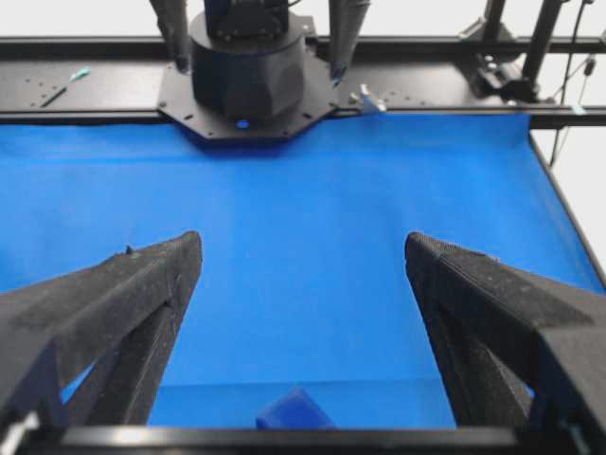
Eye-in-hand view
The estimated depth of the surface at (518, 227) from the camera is 559mm.
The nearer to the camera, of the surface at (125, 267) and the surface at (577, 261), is the surface at (125, 267).
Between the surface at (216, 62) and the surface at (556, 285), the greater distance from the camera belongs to the surface at (216, 62).
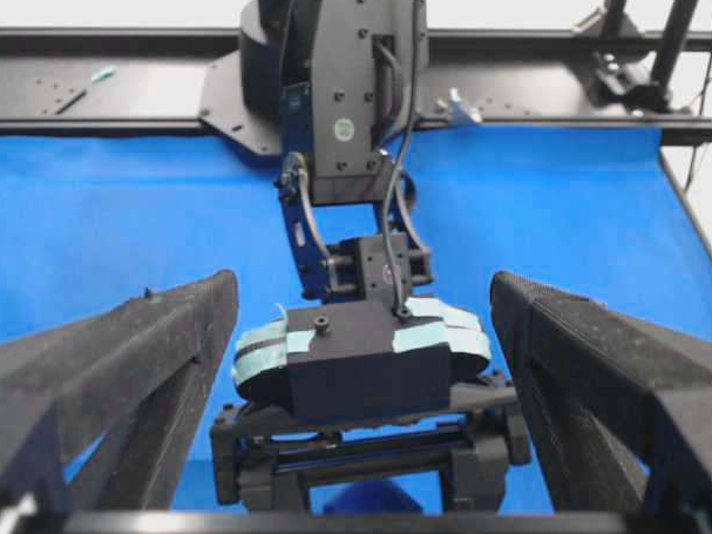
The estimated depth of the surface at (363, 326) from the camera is 262mm.
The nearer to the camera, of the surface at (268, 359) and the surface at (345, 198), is the surface at (268, 359).
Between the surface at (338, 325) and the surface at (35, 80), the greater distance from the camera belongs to the surface at (35, 80).
